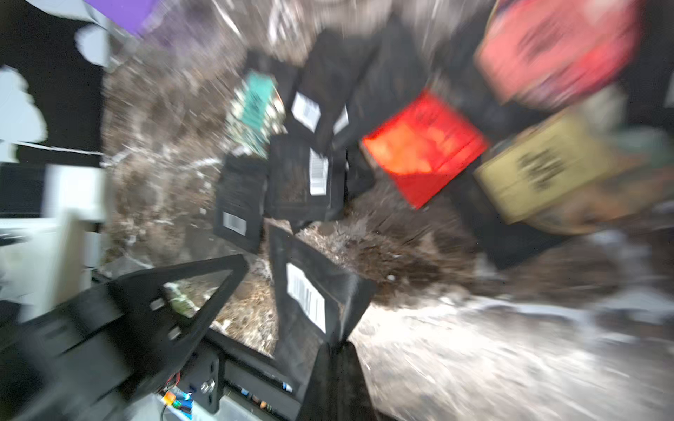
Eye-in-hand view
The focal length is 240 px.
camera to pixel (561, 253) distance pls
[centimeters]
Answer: Approx. 13.5 centimeters.
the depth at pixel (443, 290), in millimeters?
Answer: Approx. 164 millimeters.
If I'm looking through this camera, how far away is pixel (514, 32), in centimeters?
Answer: Approx. 14.2 centimeters.
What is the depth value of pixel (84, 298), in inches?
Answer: Approx. 4.9 inches.
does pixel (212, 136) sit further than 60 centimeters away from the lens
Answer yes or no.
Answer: No.
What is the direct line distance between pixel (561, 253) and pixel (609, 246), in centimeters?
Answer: Approx. 2.0 centimeters.
